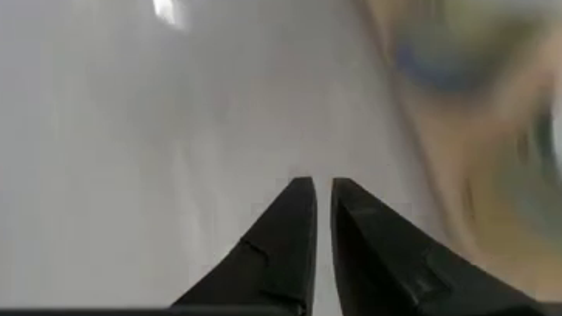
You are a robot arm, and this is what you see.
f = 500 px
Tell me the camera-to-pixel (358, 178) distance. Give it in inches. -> 12.3 inches
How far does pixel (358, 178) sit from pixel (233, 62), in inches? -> 4.6 inches
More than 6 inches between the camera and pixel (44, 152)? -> yes
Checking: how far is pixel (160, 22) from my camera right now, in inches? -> 14.2 inches
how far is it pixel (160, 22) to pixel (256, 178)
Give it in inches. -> 5.5 inches
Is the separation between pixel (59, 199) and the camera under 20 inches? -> yes
